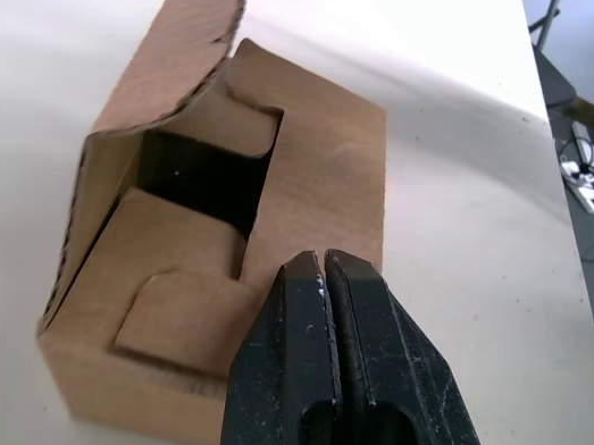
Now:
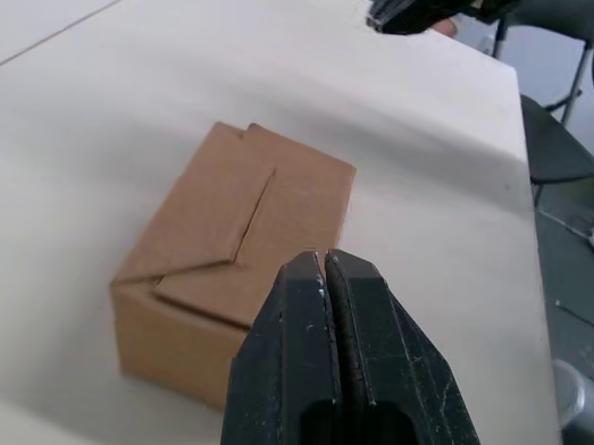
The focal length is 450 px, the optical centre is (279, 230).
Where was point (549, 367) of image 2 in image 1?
[590, 330]
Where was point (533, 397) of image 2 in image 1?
[578, 370]
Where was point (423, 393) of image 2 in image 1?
on the gripper
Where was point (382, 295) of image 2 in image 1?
on the gripper
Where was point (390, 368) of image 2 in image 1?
on the gripper
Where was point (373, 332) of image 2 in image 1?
on the gripper
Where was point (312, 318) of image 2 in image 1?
on the gripper
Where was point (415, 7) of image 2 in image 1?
out of view
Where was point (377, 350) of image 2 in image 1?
on the gripper
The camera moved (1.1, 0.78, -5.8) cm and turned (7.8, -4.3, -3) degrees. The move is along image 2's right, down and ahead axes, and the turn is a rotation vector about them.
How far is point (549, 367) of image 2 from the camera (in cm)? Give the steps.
Same point in image 1: (590, 330)
Lens distortion: small
Without the rotation = (590, 330) rotated by (-7.8, 4.3, 3) degrees = (651, 424)
Shift in x = 651 - 549 = 102 px
Pixels from centre = 651 - 279 = 372 px
Depth = (focal length * move right - pixels from centre * move ahead) / shift = (450 * 1.1 - 372 * (-5.8)) / 102 = (495 - (-2157.6)) / 102 = 2652.6 / 102 = 26.0 cm
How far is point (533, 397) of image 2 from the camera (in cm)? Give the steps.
Same point in image 1: (578, 370)
Lens distortion: small
Without the rotation = (578, 370) rotated by (-7.8, 4.3, 3) degrees = (639, 470)
Shift in x = 639 - 533 = 106 px
Pixels from centre = 639 - 279 = 360 px
Depth = (focal length * move right - pixels from centre * move ahead) / shift = (450 * 1.1 - 360 * (-5.8)) / 106 = (495 - (-2088)) / 106 = 2583 / 106 = 24.4 cm
